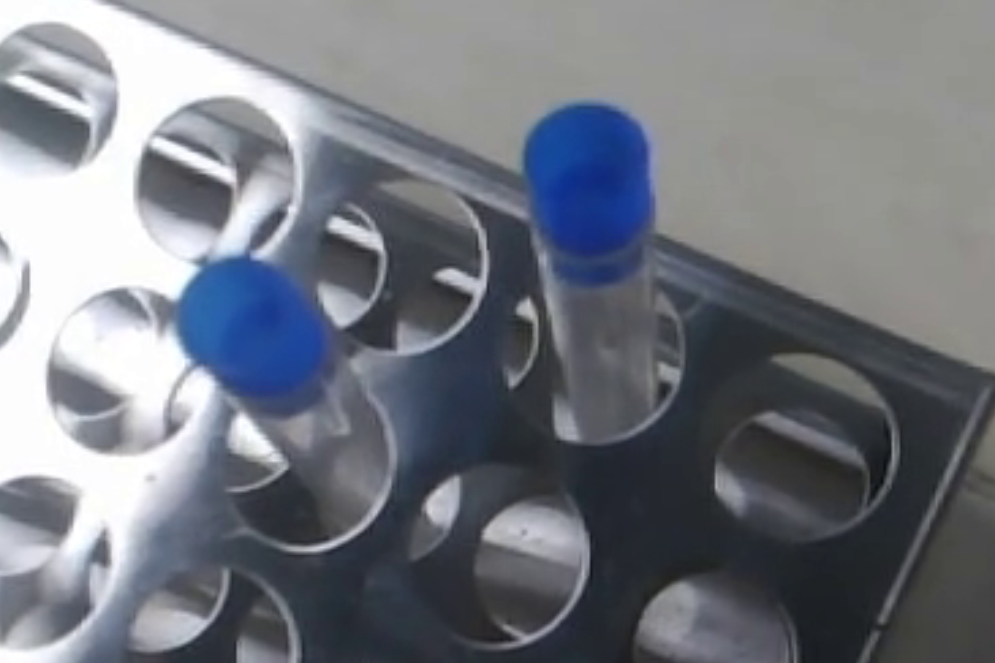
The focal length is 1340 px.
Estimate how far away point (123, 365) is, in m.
0.167
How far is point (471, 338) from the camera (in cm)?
15.6
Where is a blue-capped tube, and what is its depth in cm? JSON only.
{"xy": [588, 153], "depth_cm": 12.1}
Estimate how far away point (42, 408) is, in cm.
16.5
